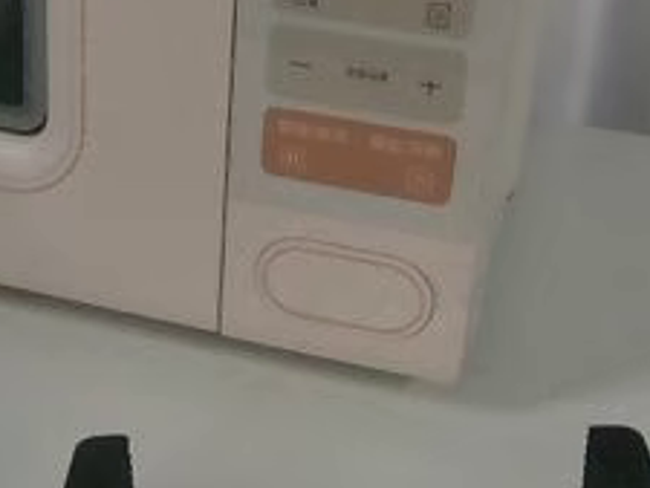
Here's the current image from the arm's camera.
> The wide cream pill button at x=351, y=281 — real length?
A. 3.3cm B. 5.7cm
B. 5.7cm
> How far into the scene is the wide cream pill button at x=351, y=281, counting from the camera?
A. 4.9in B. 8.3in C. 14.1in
C. 14.1in
